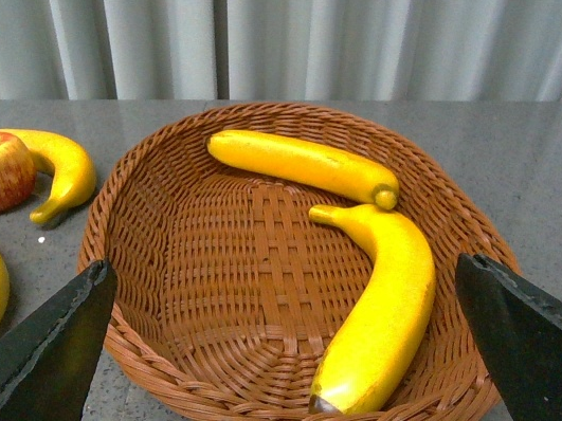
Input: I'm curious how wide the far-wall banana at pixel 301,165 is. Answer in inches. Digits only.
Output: 1.5
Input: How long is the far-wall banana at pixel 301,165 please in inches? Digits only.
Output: 6.9
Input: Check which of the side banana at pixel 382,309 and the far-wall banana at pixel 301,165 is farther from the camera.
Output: far-wall banana
